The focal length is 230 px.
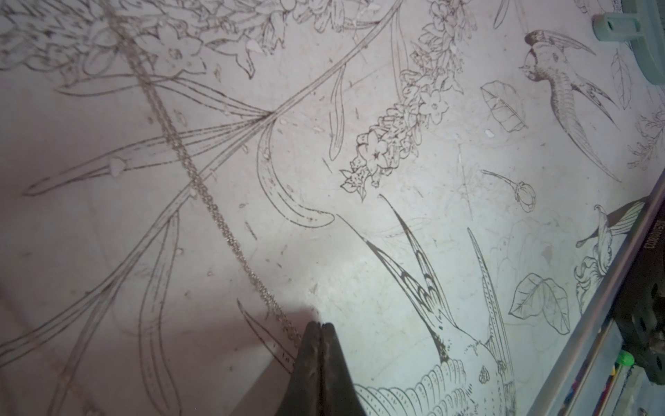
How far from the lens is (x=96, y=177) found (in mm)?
79

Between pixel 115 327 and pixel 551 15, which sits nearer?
pixel 115 327

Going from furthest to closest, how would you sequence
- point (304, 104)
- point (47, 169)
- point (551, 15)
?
point (551, 15) → point (304, 104) → point (47, 169)

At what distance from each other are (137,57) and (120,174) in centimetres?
4.1

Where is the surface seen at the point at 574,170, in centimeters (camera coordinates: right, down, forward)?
(20.3, -2.5, 18.6)

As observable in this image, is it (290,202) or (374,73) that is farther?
(374,73)

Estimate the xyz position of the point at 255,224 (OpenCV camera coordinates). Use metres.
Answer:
(-0.027, 0.008, 0.096)

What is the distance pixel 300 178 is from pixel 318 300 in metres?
0.05

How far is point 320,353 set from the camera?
0.08 meters

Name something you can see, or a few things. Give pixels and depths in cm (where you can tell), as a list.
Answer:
- thin chain [218, 215]
- table [414, 252]: 12.3 cm

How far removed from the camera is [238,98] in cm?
9.7

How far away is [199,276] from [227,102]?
65mm

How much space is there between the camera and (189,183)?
0.09 m

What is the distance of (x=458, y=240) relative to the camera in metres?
0.14

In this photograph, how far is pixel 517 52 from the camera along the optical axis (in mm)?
173

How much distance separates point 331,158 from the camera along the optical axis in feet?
0.36

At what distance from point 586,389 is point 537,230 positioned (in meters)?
0.11

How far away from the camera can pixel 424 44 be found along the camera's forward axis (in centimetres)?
13.9
